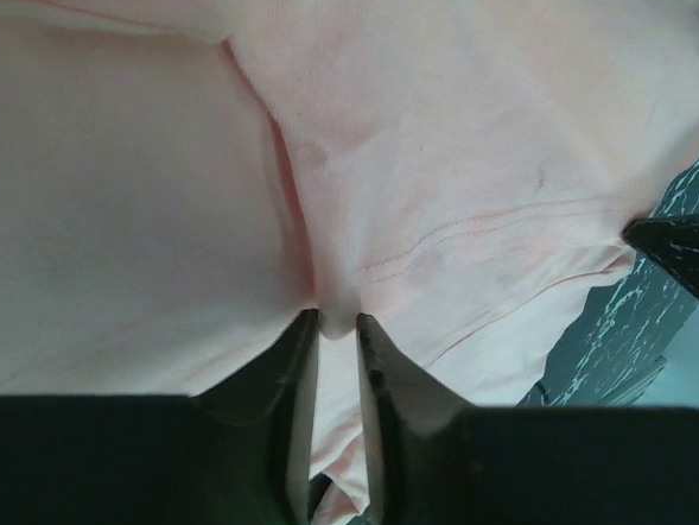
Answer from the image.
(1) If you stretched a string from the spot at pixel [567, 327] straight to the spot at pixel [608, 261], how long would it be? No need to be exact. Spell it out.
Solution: seventy-five millimetres
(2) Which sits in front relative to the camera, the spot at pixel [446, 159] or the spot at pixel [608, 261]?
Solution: the spot at pixel [446, 159]
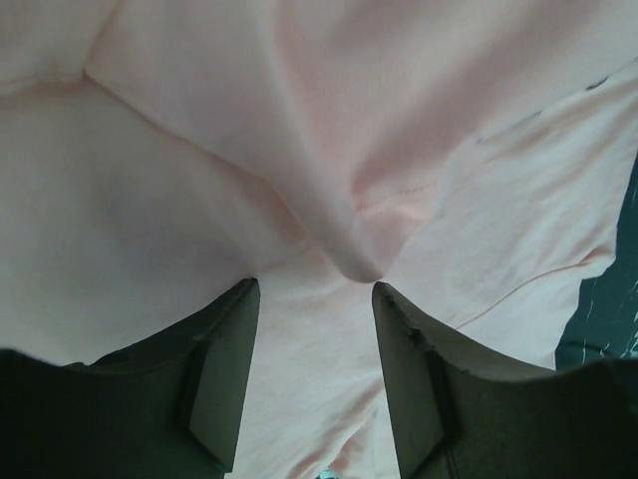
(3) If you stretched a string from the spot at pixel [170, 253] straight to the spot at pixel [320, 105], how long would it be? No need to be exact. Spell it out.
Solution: seventy-two millimetres
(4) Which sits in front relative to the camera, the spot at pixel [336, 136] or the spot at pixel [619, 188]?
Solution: the spot at pixel [336, 136]
